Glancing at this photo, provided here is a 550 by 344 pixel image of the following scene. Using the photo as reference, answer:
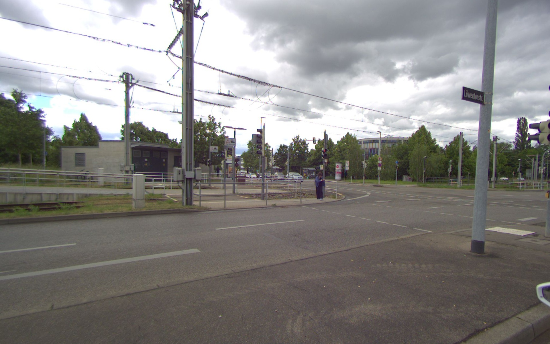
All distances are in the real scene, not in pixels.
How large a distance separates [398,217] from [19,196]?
16.1 metres

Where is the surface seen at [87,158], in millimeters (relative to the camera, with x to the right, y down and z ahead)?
(-18785, -1464, 27956)

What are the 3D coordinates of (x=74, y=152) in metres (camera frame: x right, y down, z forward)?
(-20.39, -2.09, 28.39)

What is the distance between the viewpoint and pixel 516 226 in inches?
314

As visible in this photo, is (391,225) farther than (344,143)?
No

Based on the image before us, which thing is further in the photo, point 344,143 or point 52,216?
point 344,143

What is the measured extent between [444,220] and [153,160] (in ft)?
91.4

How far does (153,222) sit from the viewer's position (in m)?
7.94

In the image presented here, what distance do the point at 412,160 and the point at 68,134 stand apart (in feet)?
193

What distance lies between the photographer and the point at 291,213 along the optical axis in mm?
9892

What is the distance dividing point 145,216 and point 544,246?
32.7 ft

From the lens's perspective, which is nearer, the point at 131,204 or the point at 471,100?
the point at 471,100

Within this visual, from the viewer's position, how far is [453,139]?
6730cm

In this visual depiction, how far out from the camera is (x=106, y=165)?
27.4m

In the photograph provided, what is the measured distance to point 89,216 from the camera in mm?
8363

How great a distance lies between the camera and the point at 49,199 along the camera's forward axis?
43.4ft

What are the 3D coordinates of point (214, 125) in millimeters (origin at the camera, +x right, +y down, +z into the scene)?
(-7675, -5657, 34409)

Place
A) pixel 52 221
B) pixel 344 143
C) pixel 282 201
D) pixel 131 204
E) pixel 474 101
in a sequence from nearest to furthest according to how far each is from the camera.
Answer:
pixel 474 101 → pixel 52 221 → pixel 131 204 → pixel 282 201 → pixel 344 143

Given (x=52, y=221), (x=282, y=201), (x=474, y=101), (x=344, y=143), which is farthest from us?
(x=344, y=143)

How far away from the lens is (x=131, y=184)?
10.2 m

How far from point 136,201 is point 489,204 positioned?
16.4 m

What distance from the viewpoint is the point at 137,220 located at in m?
7.99

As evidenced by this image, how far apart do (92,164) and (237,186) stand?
52.6ft
